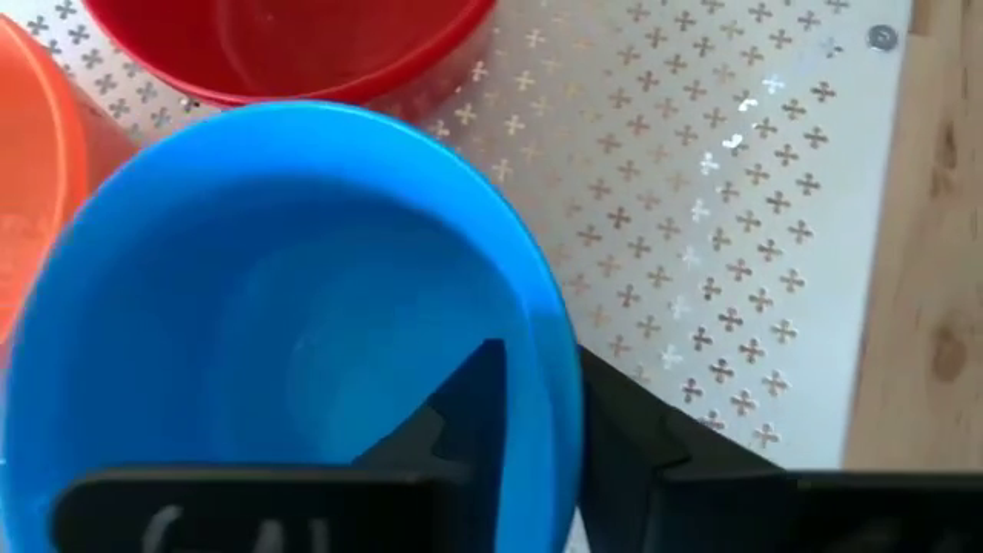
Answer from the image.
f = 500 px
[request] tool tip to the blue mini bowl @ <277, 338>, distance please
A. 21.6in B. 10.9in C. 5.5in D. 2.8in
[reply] D. 2.8in
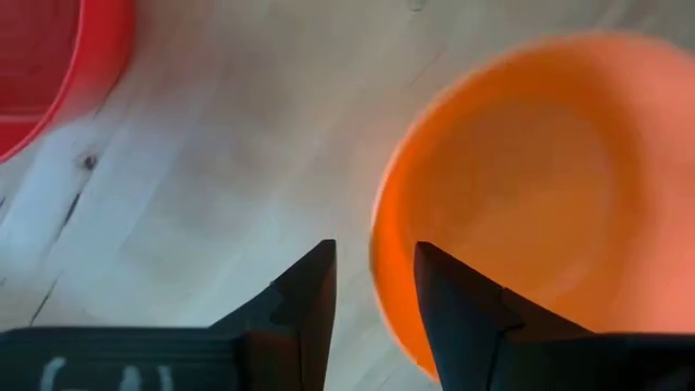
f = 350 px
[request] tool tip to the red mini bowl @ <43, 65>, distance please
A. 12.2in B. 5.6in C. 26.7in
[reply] B. 5.6in
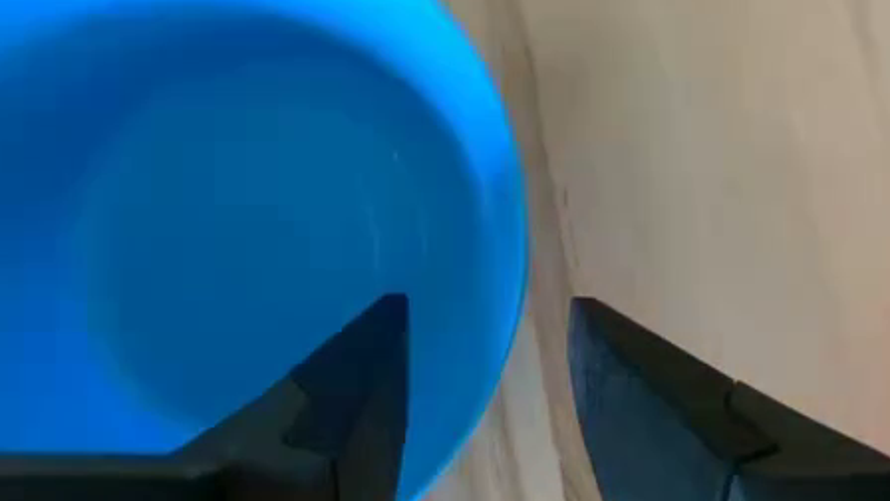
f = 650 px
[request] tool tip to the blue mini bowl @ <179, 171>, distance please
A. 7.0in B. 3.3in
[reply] B. 3.3in
